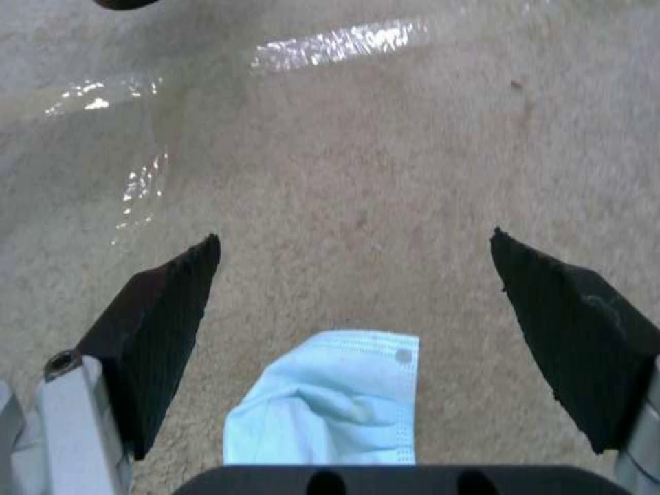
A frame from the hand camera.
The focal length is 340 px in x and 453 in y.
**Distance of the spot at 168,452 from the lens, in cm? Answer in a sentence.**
By my estimate, the spot at 168,452 is 18.1 cm from the camera.

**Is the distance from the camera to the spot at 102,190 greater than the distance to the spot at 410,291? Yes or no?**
yes

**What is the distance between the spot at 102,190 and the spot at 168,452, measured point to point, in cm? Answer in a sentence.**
distance from the spot at 102,190 to the spot at 168,452 is roughly 18.1 cm

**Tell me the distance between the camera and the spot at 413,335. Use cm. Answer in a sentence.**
Along the camera's viewing axis, the spot at 413,335 is 19.7 cm out.

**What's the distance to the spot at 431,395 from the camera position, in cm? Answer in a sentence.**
By my estimate, the spot at 431,395 is 18.1 cm from the camera.

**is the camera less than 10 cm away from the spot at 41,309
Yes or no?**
no

